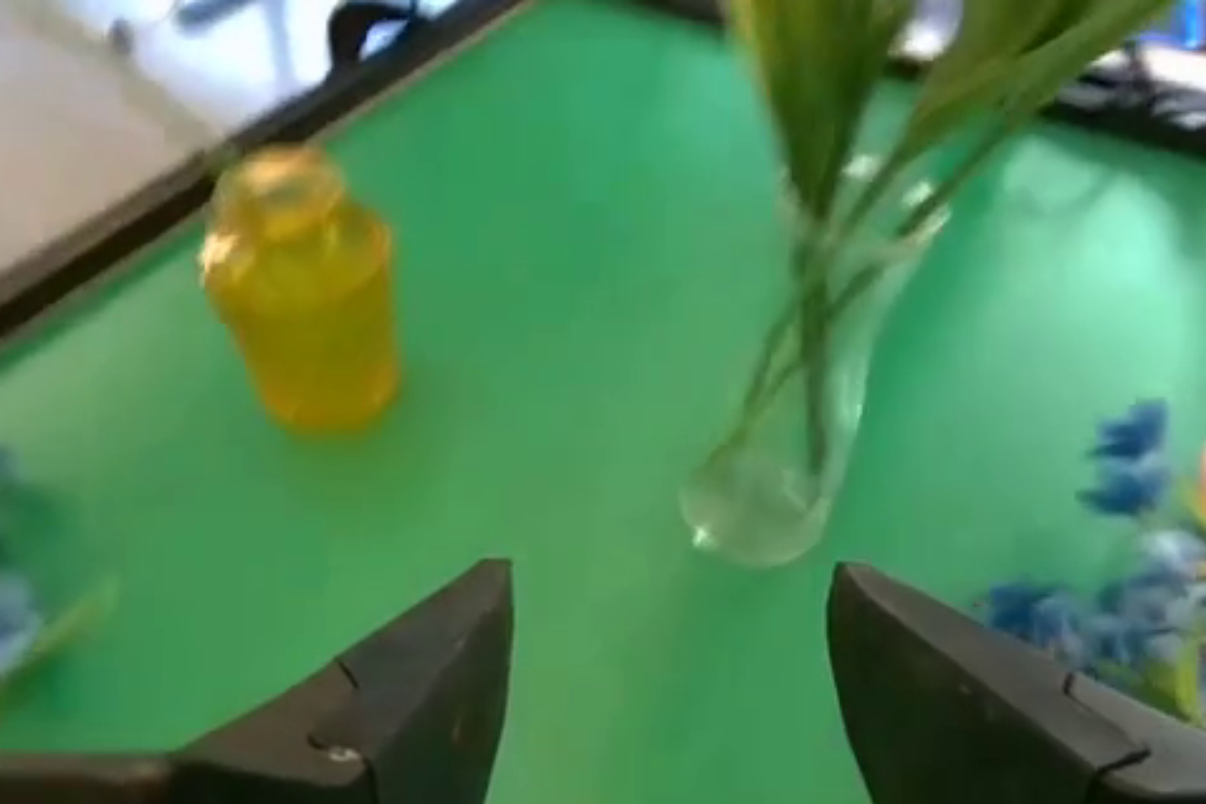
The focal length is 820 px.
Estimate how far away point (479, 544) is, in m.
0.320
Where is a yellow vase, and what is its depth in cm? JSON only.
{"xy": [302, 286], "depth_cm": 30.5}
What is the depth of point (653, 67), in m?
0.600
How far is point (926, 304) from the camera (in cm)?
43.5
